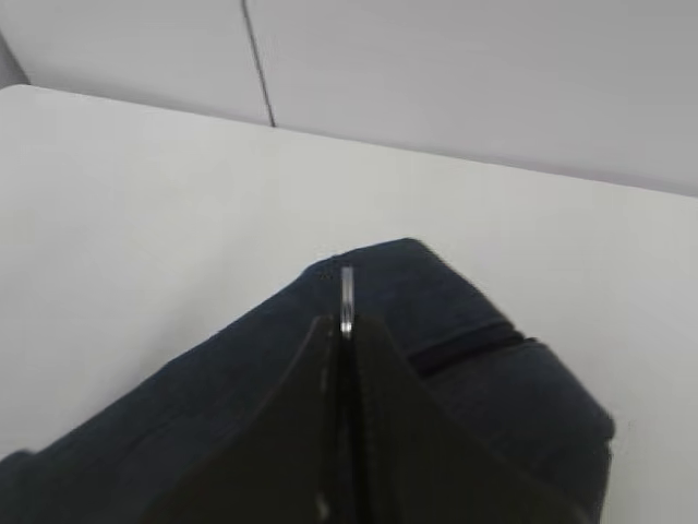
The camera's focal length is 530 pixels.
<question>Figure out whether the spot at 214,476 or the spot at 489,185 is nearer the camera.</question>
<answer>the spot at 214,476</answer>
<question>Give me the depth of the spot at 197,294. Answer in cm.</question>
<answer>roughly 44.4 centimetres</answer>
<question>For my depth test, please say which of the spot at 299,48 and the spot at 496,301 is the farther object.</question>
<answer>the spot at 299,48</answer>
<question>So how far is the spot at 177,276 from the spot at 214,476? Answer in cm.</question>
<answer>roughly 41.8 centimetres</answer>
